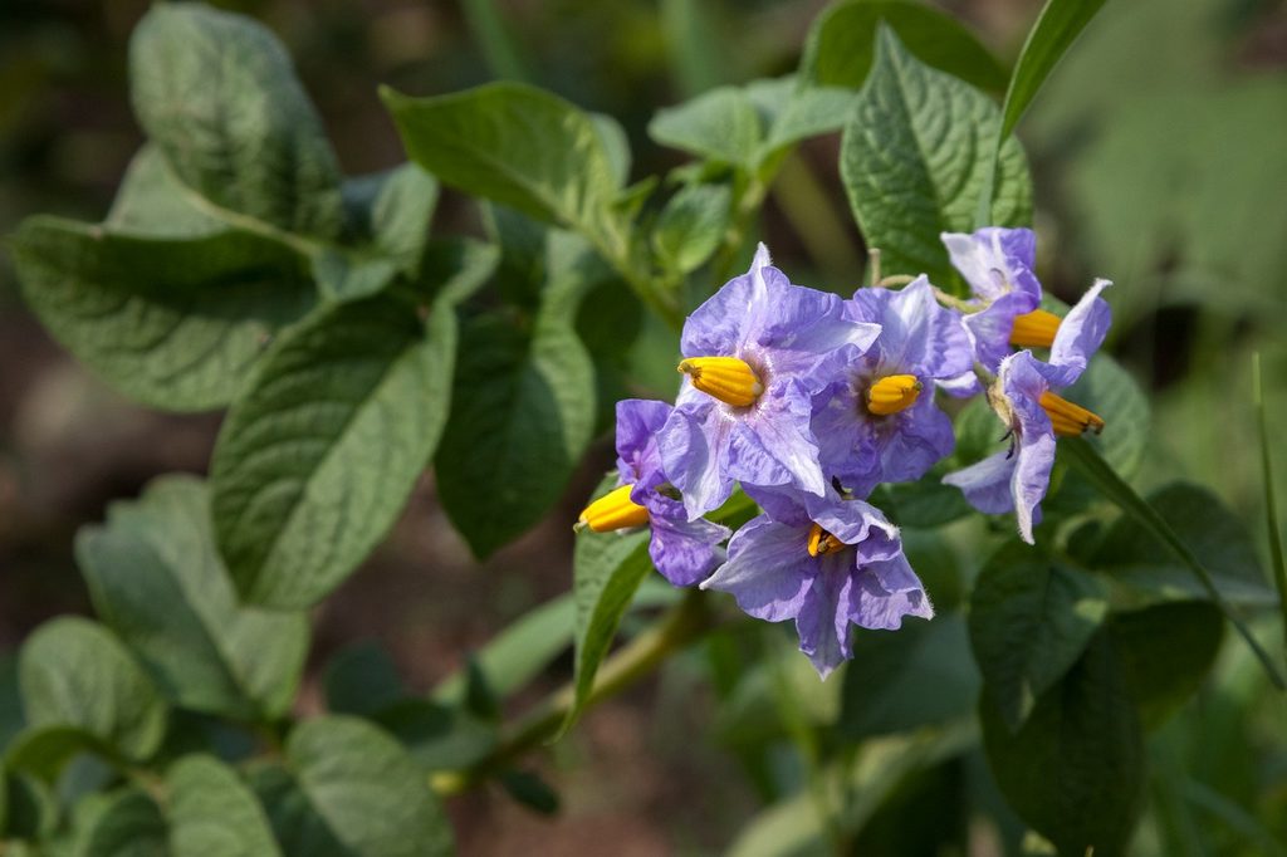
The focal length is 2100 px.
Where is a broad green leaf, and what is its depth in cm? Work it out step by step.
Location: (520, 410)
Edges: (476, 553), (572, 236)
Span in pixels = √((572 - 476)² + (553 - 236)²) = 331 px
Physical span ≈ 4.8 cm
Depth = focal length × physical span / span in pixels = 2100 × 4.8 / 331 = 30.5 cm
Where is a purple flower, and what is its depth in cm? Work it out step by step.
Location: (754, 386)
Edges: (695, 518), (798, 285)
Span in pixels = √((798 - 695)² + (518 - 285)²) = 255 px
Physical span ≈ 2.9 cm
Depth = focal length × physical span / span in pixels = 2100 × 2.9 / 255 = 23.9 cm
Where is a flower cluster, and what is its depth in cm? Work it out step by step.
Location: (846, 432)
Edges: (591, 529), (1105, 285)
Span in pixels = √((1105 - 591)² + (529 - 285)²) = 569 px
Physical span ≈ 6.6 cm
Depth = focal length × physical span / span in pixels = 2100 × 6.6 / 569 = 24.4 cm
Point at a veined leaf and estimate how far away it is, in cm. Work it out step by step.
Location: (332, 441)
Edges: (243, 596), (469, 269)
Span in pixels = √((469 - 243)² + (596 - 269)²) = 397 px
Physical span ≈ 5.7 cm
Depth = focal length × physical span / span in pixels = 2100 × 5.7 / 397 = 30.2 cm
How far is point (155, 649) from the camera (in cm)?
34.7
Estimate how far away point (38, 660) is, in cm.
34.4
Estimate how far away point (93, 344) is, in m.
0.317
